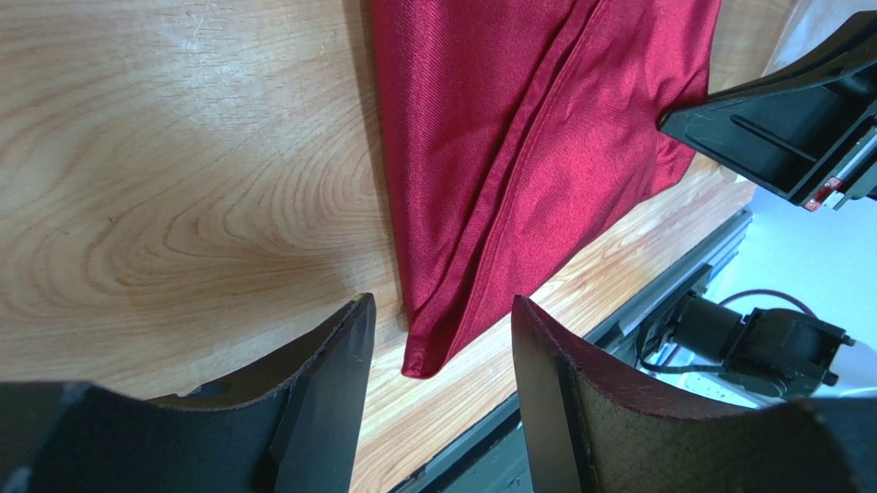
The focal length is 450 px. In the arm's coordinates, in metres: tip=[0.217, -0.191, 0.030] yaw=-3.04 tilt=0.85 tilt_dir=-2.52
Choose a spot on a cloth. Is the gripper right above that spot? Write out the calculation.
Cloth: pixel (531, 84)
Going straight down, the gripper lands at: (400, 281)
Gap right in the picture ≈ 0.066 m
Gap up in the picture ≈ 0.063 m
Picture right, in the arm's axes = (cos(yaw), sin(yaw)) = (cos(-3.04), sin(-3.04)) = (-0.995, -0.101)
Picture up, in the arm's axes = (-sin(yaw), cos(yaw)) = (0.101, -0.995)
Move = gap right · picture right + gap up · picture up = 0.066 · (-0.995, -0.101) + 0.063 · (0.101, -0.995) = (-0.059, -0.069) m
Goal = tip + move = (0.217, -0.191) + (-0.059, -0.069) = (0.158, -0.260) m
Length of the move = √((-0.059)² + (-0.069)²) = 0.091 m
Lined up (within 0.02 m)? 0.091 ≥ 0.02, so no
